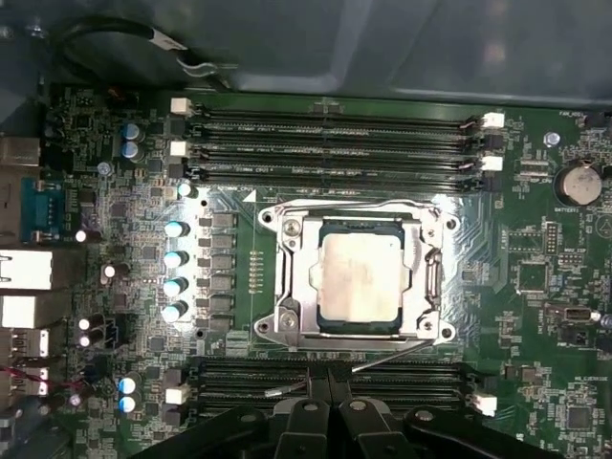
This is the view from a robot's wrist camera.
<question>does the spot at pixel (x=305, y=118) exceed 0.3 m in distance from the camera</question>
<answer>no</answer>
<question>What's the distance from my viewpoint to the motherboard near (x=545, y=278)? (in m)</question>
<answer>0.198 m</answer>
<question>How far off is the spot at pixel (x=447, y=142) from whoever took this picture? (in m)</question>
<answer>0.192 m</answer>
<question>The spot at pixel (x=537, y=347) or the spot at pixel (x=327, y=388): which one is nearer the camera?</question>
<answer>the spot at pixel (x=327, y=388)</answer>
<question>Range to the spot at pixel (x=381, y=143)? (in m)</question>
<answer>0.192 m</answer>
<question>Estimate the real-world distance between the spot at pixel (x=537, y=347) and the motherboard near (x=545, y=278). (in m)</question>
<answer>0.037 m</answer>
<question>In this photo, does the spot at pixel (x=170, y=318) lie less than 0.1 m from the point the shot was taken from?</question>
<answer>no</answer>
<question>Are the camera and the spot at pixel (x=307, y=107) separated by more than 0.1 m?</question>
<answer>yes</answer>
